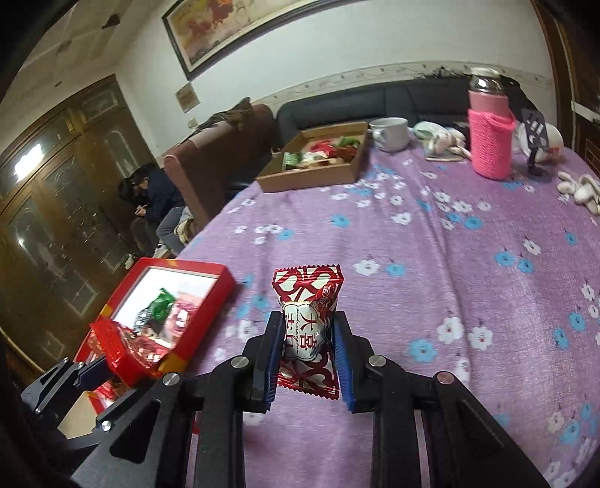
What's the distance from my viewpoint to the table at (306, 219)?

0.34 m

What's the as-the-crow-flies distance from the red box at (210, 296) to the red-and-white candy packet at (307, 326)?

0.18 m

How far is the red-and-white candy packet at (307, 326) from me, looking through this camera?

0.10 m

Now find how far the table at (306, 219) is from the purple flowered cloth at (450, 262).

0.21 m

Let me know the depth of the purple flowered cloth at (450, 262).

0.20 m

